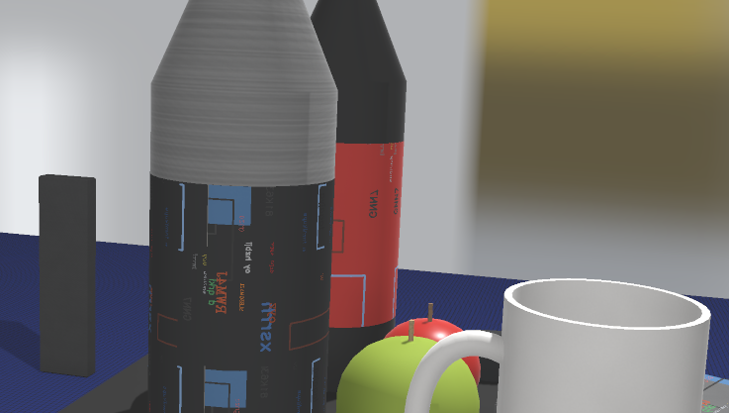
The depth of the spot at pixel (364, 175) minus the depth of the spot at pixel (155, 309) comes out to 17.7 centimeters.
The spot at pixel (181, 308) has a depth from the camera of 37.9 centimeters.
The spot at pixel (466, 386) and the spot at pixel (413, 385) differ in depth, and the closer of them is the spot at pixel (413, 385).
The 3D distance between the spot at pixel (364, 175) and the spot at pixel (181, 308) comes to 21.0 centimeters.
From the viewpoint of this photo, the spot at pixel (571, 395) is 34.6 centimeters away.
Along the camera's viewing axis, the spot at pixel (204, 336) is 37.7 centimeters out.
